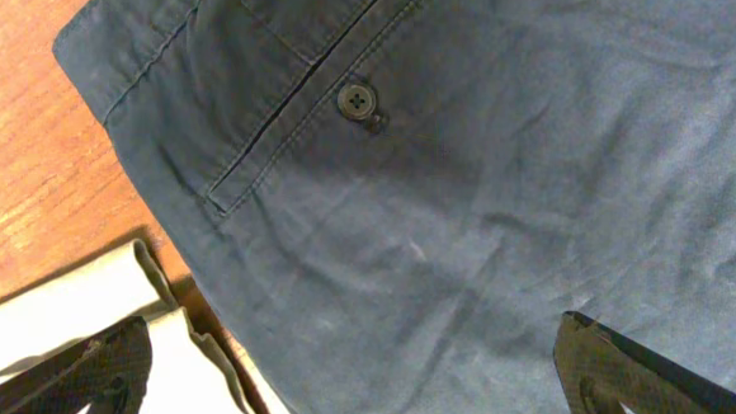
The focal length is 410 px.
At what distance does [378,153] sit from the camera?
165 millimetres

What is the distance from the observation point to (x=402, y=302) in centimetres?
16.8

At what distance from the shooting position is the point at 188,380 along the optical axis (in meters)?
0.189

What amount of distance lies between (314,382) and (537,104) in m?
0.144

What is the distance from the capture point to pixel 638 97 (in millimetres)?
155

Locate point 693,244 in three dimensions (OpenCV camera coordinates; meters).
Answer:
(0.119, 0.014, 0.156)

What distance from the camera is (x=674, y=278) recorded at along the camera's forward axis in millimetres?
158

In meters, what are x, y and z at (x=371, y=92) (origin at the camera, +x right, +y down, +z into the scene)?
(0.001, -0.046, 0.164)

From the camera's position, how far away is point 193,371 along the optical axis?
0.618 ft

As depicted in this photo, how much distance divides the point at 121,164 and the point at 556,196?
0.180 meters

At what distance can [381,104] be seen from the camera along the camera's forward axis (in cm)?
16.4

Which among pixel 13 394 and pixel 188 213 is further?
pixel 188 213

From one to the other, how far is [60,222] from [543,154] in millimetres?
215

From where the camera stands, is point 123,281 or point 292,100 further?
point 123,281

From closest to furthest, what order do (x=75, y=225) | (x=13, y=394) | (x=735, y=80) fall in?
(x=13, y=394), (x=735, y=80), (x=75, y=225)

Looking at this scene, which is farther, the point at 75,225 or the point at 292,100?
the point at 75,225

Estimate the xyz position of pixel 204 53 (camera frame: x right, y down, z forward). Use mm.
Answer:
(-67, -63, 164)

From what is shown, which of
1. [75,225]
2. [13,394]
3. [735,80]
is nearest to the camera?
[13,394]

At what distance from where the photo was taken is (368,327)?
170 mm

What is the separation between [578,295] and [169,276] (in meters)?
0.175

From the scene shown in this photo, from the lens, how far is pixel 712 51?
0.496 ft

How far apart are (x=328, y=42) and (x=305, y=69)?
1.4 centimetres
